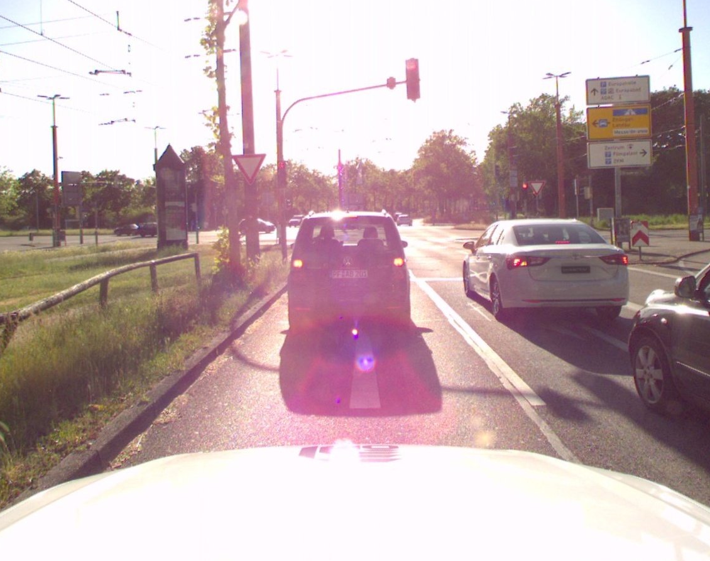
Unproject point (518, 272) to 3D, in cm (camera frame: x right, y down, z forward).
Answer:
(221, -11, 843)

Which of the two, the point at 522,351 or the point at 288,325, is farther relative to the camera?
the point at 288,325

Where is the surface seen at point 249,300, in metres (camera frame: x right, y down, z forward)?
(-1.81, 0.32, 10.34)

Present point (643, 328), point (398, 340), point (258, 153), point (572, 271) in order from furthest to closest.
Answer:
point (258, 153) → point (572, 271) → point (398, 340) → point (643, 328)

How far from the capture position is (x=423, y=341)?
7.55 m

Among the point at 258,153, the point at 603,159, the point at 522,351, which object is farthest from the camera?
the point at 603,159

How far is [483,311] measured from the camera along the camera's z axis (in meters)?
9.69

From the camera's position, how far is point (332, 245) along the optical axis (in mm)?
9816

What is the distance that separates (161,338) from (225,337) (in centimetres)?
74

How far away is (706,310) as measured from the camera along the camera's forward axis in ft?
13.6

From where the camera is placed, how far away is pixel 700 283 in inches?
171

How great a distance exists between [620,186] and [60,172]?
2383 inches

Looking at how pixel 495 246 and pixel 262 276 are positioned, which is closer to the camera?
pixel 495 246

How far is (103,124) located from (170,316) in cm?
1715

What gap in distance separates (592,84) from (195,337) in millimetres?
19644

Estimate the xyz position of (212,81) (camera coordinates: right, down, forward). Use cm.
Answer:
(-298, -408, 1225)

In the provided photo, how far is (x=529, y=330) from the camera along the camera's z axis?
8140 millimetres

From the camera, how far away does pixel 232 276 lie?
12.0 metres

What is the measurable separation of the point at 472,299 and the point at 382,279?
3615 mm

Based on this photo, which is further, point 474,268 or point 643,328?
point 474,268

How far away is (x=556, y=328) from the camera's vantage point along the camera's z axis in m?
8.19

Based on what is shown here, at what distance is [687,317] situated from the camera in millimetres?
4327

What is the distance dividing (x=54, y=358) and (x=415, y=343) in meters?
4.11
